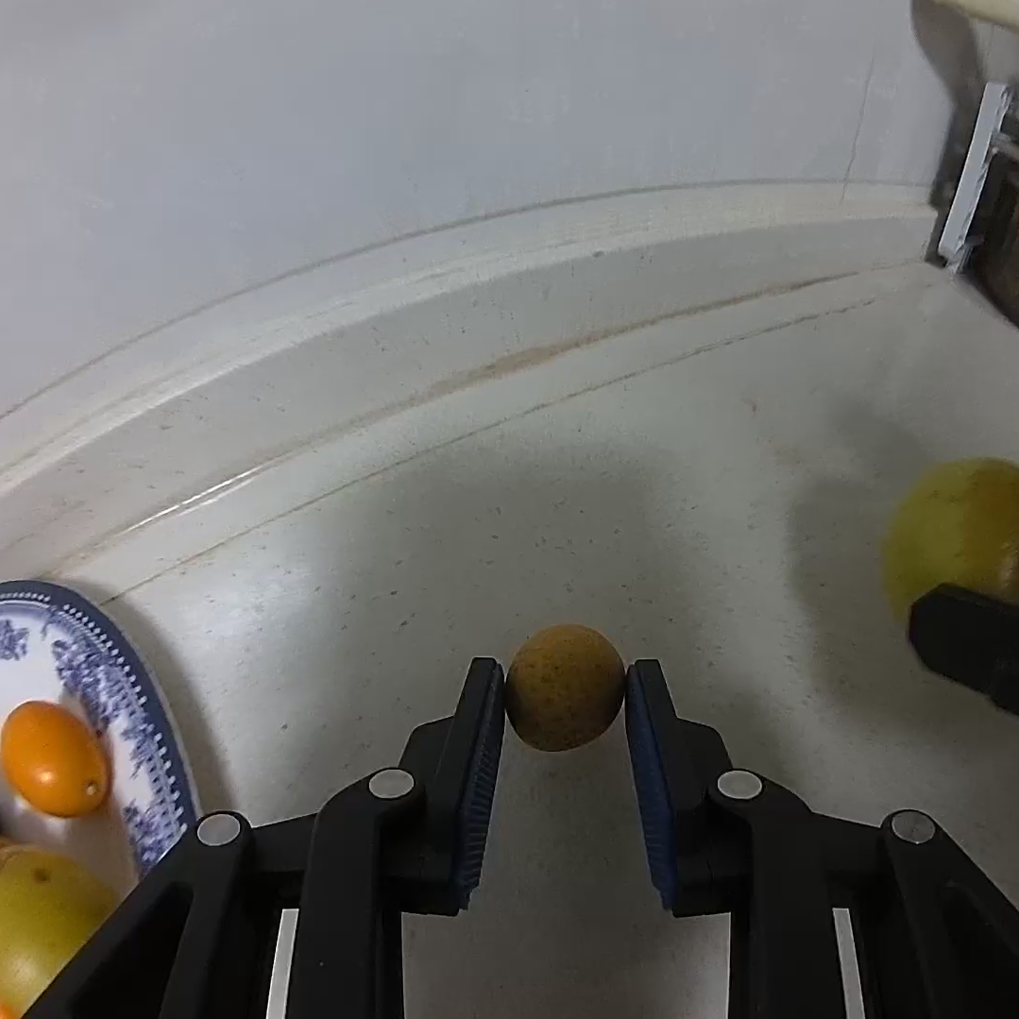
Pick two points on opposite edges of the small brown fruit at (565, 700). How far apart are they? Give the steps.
Actual size ~ 2.7 cm
Endpoints: (565, 624), (565, 752)
Apparent size = 752 - 624 = 128 px
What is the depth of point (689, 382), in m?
0.228
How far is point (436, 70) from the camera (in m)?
0.140
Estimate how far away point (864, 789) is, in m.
0.125
